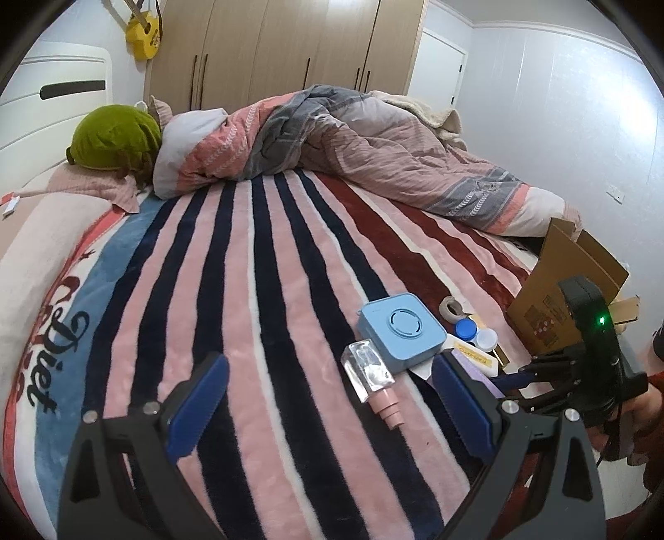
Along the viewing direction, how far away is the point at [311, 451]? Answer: roughly 17.2 cm
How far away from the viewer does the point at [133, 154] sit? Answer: roughly 39.8 cm
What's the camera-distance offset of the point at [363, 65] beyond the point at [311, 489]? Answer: roughly 133.5 cm
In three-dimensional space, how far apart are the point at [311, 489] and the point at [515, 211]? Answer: roughly 77.2 cm
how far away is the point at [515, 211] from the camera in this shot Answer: roughly 56.4 cm
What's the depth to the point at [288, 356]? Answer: roughly 24.2 cm
